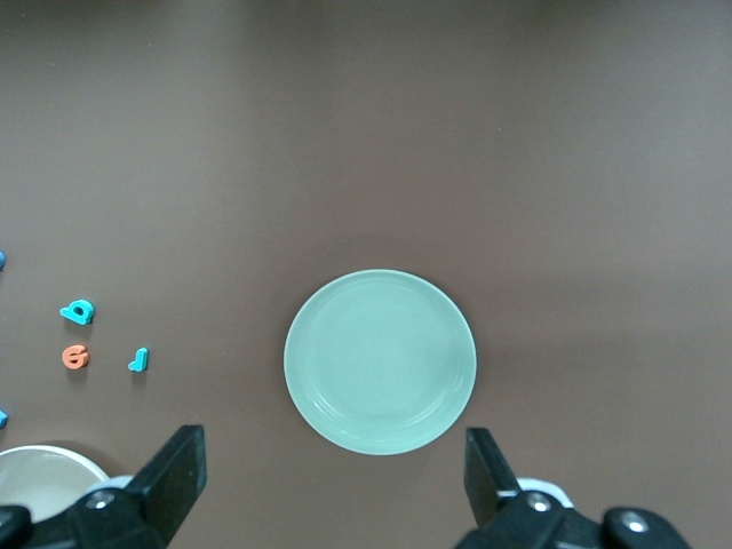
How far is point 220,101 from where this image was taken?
0.46 m

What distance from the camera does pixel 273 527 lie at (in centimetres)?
51.3

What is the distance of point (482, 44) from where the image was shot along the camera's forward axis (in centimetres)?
43.8

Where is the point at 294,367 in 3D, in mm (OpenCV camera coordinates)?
(-80, 98, 474)

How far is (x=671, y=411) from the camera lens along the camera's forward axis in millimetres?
466

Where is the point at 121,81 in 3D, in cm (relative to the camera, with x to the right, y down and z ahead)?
(-26.4, -20.8, 46.8)

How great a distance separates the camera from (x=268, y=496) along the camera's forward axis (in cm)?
51.0

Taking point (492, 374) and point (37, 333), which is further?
point (37, 333)

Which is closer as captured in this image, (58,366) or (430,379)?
(430,379)

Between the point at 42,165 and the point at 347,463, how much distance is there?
47.4 cm

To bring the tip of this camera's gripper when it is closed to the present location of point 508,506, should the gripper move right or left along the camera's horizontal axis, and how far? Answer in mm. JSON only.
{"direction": "right", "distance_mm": 45}

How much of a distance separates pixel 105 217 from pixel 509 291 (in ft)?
1.46

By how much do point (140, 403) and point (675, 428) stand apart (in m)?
0.59

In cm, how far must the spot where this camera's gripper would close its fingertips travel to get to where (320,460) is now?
37.1

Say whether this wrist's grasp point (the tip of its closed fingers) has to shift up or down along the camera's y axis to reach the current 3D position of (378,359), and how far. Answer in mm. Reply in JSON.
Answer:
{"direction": "down", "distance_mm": 30}

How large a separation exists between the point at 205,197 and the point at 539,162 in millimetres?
351

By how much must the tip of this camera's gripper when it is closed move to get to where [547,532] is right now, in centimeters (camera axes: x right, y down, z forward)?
(5.0, -0.4, -6.9)

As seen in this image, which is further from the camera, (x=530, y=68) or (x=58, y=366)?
(x=58, y=366)

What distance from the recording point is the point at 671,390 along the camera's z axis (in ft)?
1.52

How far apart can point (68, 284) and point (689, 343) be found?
2.227ft

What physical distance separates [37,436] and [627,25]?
786mm

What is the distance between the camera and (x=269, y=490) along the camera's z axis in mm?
509

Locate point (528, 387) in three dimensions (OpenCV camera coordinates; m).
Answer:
(0.172, 0.119, 0.474)

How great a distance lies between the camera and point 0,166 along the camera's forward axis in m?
0.49

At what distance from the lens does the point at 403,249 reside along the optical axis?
0.47 meters
